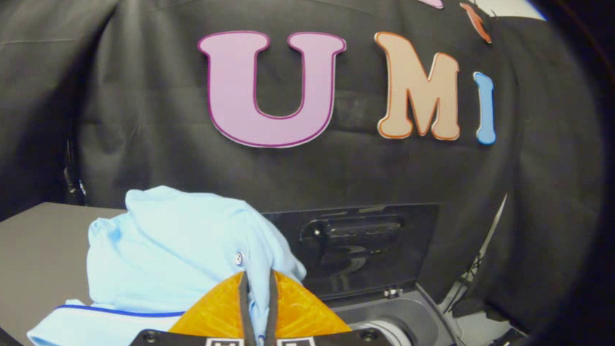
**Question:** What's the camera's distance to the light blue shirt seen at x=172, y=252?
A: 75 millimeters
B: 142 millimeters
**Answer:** B

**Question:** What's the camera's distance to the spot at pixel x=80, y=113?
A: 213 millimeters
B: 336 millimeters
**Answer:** B

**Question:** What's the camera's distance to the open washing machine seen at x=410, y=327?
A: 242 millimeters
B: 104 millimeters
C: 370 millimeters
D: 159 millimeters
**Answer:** C

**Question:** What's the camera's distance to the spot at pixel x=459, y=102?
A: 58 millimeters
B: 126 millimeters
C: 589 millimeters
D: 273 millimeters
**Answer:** C

